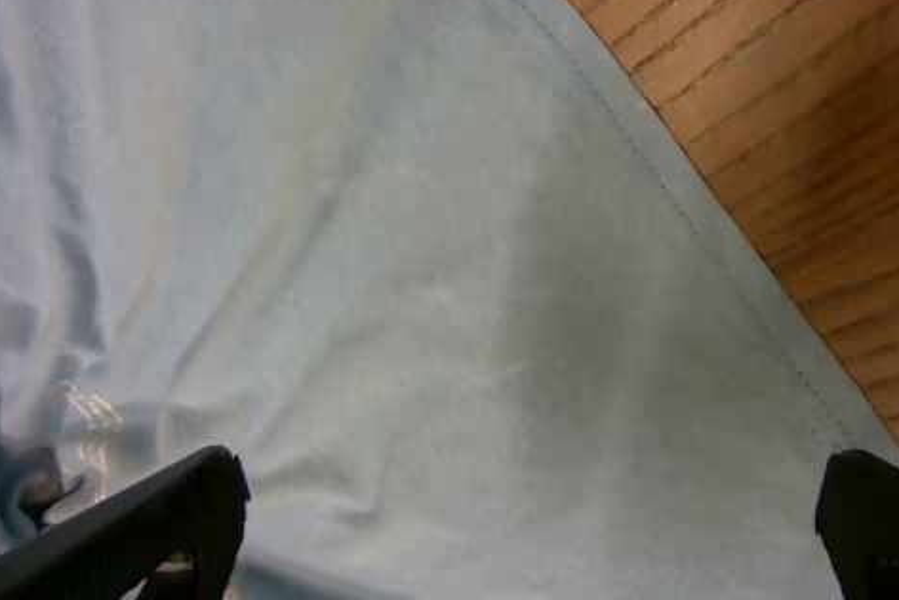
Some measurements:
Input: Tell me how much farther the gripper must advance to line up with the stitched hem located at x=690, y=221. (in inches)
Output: 3.0 inches.
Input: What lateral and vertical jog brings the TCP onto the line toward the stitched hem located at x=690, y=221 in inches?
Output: 1.6 inches to the right, then 0.5 inches up.
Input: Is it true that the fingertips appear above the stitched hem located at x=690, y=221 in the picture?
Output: No.
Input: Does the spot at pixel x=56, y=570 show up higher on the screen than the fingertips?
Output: No.
